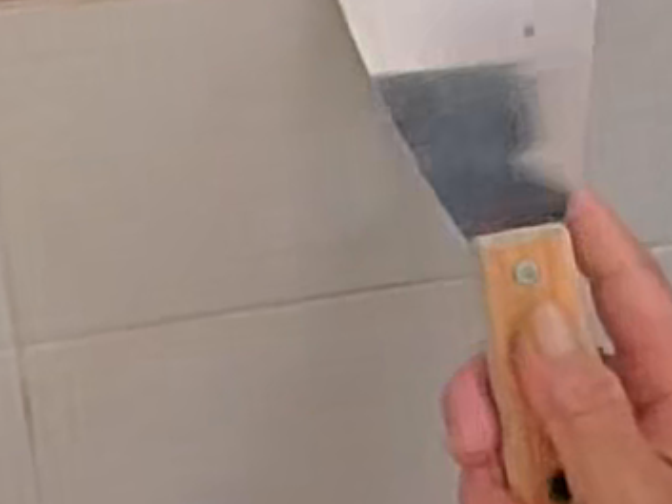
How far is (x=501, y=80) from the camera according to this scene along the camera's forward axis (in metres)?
0.37

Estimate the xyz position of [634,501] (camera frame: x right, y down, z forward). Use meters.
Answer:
(0.072, 0.061, 0.337)

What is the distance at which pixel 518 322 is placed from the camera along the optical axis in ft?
1.19

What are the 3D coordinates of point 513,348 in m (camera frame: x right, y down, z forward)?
(0.046, 0.025, 0.361)

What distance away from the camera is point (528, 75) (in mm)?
365

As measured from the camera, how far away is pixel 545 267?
1.198 ft

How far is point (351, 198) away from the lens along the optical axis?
1.504 ft

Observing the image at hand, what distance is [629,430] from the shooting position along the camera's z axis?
0.34 metres

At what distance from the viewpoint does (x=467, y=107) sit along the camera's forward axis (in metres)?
0.37

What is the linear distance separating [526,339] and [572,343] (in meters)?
0.01

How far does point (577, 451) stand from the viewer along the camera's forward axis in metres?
0.34

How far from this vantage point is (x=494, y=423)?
0.37 m

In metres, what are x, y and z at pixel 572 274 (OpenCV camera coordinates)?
(0.062, 0.006, 0.368)

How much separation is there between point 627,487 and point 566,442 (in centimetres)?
1.9

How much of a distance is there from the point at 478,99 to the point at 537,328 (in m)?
0.06
